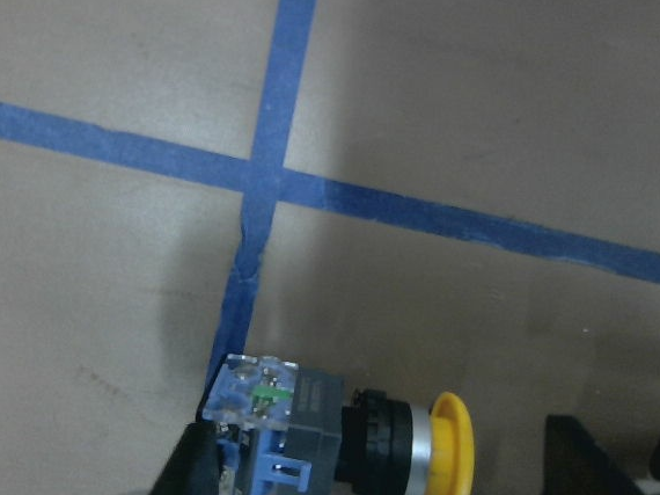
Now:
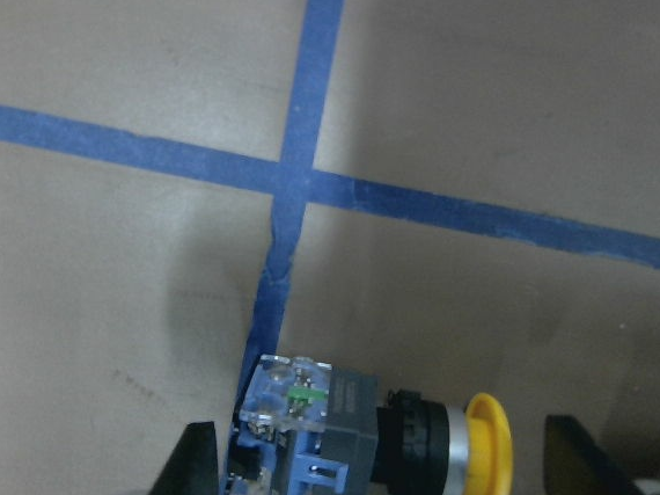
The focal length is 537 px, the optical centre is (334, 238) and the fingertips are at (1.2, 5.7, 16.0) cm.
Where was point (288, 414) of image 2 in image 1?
[253, 413]
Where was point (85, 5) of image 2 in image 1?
out of view
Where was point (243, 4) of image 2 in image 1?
[215, 1]
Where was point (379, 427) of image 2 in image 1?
[343, 425]
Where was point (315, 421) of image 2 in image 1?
[279, 420]
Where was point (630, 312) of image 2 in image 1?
[593, 317]
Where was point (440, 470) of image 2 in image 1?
[403, 468]
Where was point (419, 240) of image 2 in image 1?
[388, 241]
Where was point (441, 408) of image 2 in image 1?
[405, 407]
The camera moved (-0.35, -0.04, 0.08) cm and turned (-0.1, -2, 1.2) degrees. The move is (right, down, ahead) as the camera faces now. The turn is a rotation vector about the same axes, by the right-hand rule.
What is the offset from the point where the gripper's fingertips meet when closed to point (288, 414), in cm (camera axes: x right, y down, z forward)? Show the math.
In image 1: (253, 413)
Lens distortion: small
Corrected for the turn = (253, 413) rotated by (0.1, 2, -1.2) degrees = (276, 413)
Shift in x = 276 - 288 = -12 px
Pixels from centre = 276 - 334 = -58 px
Depth = (focal length × move right - pixels from centre × move ahead) / shift = (537 × (-0.35) - (-58) × 0.08) / (-12) = (-187.95 - (-4.64)) / (-12) = -183.31 / (-12) = 15.3 cm
Right of the camera = (x - centre x) × depth / focal length = (288 - 334) × 15.3 / 537 = -1.3 cm
Down from the camera = (y - centre y) × depth / focal length = (414 - 238) × 15.3 / 537 = 5.0 cm
From the fingertips = (right, down, depth) - fingertips = (-1.3, 5.0, 15.3) - (1.2, 5.7, 16.0) = (-2.5, -0.7, -0.7) cm
Between the fingers? maybe
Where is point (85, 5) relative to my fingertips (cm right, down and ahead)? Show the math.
In image 1: out of view, so can't triangulate
Estimated depth ≈ 14.4 cm
Right of the camera = (x - centre x) × depth / focal length = (85 - 334) × 14.4 / 537 = -6.7 cm
Down from the camera = (y - centre y) × depth / focal length = (5 - 238) × 14.4 / 537 = -6.2 cm
From the fingertips = (right, down, depth) - fingertips = (-6.7, -6.2, 14.4) - (1.2, 5.7, 16.0) = (-7.9, -11.9, -1.6) cm
Between the fingers? no
